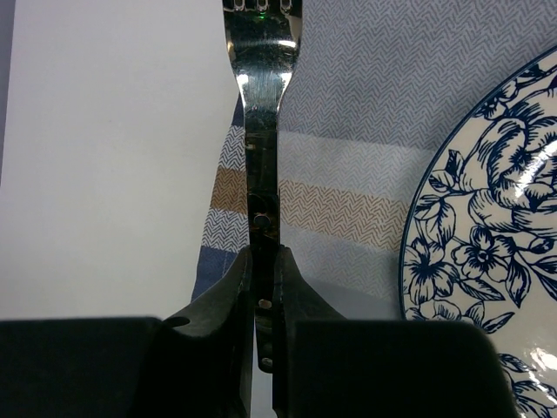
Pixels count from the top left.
From the viewpoint, the spot at pixel (x=141, y=237) is farther than the spot at pixel (x=338, y=138) by approximately 2.7 inches.
Of the spot at pixel (x=80, y=190) and the spot at pixel (x=342, y=26), the camera is farther from the spot at pixel (x=80, y=190).
Measured from the camera, the closer of the spot at pixel (x=115, y=301) and the spot at pixel (x=454, y=57) is the spot at pixel (x=454, y=57).
The spot at pixel (x=424, y=246) sits 6.4 inches from the camera.
distance from the spot at pixel (x=424, y=246) to the spot at pixel (x=338, y=138) is roughly 2.9 inches
From the spot at pixel (x=454, y=57) to the spot at pixel (x=115, y=301) it is 11.1 inches.
